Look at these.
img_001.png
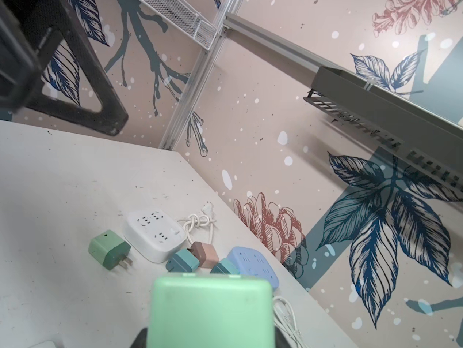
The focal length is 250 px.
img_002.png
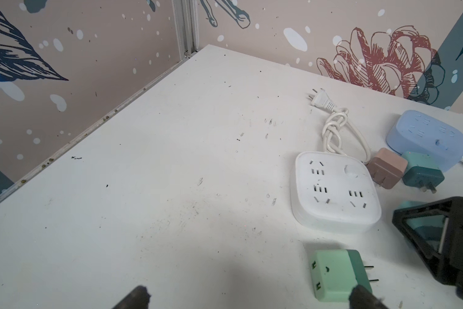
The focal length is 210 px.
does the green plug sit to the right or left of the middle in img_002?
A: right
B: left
A
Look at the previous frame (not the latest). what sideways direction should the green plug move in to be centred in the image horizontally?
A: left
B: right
B
